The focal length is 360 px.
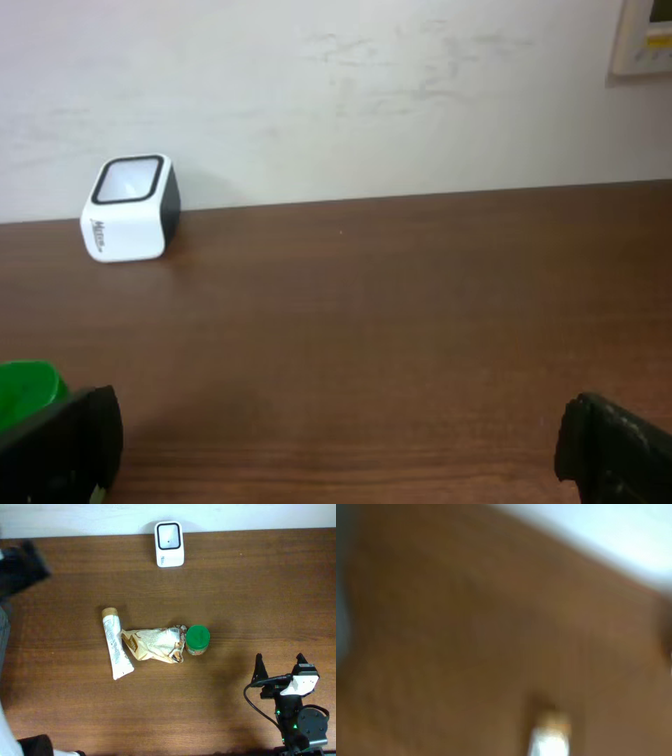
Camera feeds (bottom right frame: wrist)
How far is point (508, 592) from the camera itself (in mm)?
571

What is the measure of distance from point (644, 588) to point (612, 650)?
0.456ft

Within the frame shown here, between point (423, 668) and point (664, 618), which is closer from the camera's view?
point (423, 668)

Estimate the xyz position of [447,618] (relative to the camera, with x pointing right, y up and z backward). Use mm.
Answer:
(-83, 18, -539)

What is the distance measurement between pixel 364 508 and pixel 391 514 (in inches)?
1.64

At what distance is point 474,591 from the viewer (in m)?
0.561

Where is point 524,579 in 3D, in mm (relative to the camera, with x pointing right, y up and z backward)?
(35, 82, -583)

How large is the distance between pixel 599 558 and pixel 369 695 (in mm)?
429

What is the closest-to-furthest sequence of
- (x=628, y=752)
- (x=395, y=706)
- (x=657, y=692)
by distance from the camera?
1. (x=395, y=706)
2. (x=628, y=752)
3. (x=657, y=692)

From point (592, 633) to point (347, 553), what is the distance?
39.4 cm

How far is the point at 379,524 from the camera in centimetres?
56.9

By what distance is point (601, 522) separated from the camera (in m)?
0.580

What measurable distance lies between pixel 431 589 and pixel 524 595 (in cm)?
14.5

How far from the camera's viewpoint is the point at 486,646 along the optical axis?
535 mm

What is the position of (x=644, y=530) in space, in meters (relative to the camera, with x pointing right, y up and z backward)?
(0.220, 0.158, -0.556)

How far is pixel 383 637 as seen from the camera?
512 mm

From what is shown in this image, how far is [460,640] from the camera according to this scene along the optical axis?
53.2cm

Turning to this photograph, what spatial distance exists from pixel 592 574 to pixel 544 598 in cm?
9.9

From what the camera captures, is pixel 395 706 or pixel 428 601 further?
pixel 428 601

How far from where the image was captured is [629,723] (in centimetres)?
53.5

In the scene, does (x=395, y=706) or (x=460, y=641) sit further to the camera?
(x=460, y=641)

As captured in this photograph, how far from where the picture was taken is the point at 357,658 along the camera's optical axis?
497 mm

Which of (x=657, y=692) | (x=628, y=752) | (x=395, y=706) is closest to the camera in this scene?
(x=395, y=706)
